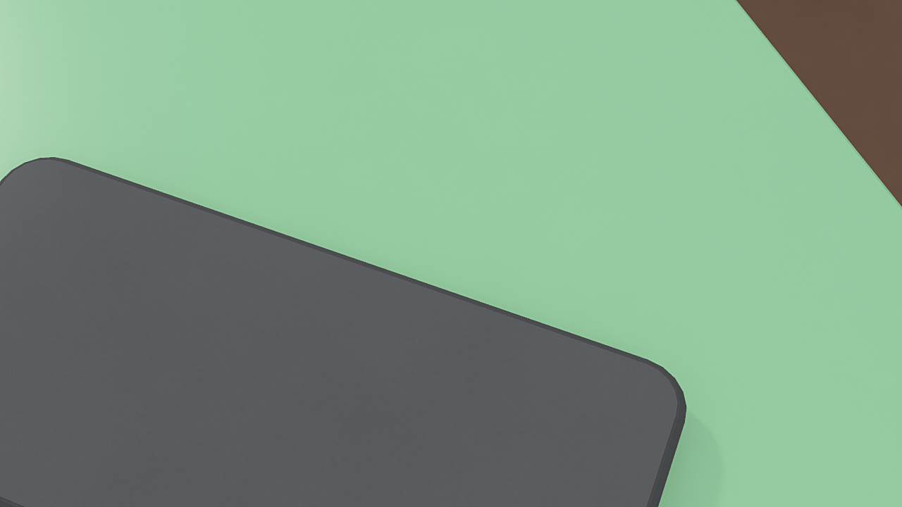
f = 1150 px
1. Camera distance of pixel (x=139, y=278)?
About 229 mm.
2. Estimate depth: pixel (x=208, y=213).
About 238 mm.
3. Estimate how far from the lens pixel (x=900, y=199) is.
About 1283 mm.
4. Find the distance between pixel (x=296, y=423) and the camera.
About 212 mm.
